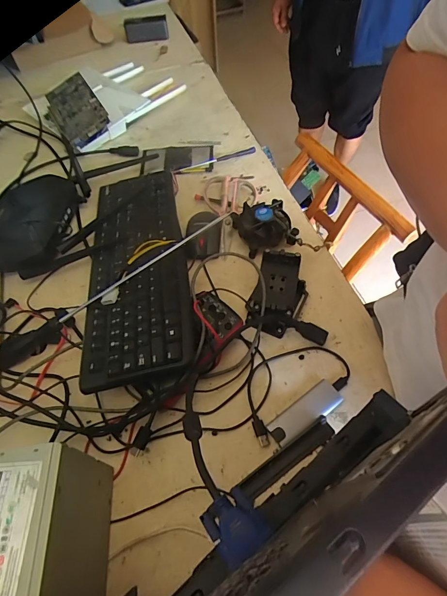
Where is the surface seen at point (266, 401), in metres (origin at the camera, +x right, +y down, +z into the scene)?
(0.058, 0.139, 0.478)

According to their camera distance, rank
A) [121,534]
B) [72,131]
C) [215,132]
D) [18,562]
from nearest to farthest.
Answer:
[18,562], [121,534], [72,131], [215,132]

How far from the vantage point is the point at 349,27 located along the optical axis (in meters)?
0.99

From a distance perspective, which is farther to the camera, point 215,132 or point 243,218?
point 215,132

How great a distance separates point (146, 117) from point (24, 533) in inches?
29.28

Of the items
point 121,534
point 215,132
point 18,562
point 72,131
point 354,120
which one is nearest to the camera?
point 18,562

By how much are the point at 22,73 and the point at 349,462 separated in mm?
932

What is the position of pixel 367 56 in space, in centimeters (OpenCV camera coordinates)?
(42.5, -71.3, 105.1)

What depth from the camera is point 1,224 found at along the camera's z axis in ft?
1.90

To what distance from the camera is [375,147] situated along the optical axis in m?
1.51

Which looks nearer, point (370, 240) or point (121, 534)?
point (121, 534)

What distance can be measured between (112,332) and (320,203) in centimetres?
66.9

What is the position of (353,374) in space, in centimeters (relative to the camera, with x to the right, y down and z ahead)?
(18.0, 10.6, 49.4)

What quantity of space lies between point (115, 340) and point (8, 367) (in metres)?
0.17

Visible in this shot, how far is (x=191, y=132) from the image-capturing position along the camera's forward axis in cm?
77.5

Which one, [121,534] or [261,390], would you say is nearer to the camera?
[121,534]

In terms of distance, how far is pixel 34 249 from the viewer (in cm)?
56.7

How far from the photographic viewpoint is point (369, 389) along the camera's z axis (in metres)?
0.48

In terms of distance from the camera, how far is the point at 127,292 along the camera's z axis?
19.72 inches

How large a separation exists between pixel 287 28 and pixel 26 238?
3.690 ft

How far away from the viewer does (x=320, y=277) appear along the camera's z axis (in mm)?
590

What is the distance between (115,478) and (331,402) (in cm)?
28.4

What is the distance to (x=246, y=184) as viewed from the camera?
68.7 centimetres
